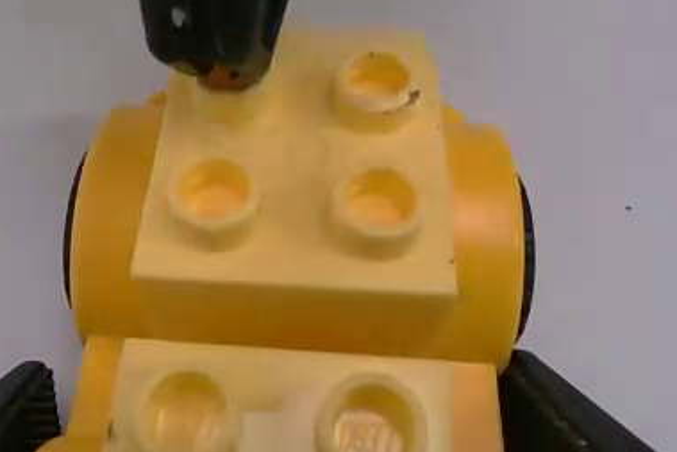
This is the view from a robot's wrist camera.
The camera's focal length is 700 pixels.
What's the camera's distance to the yellow car @ (292, 288) in cm?

6.9 cm.

In the wrist camera's image, what's the vertical gap between the yellow car @ (292, 288) and the gripper's pointing direction in cm?

Up 2.9 cm.

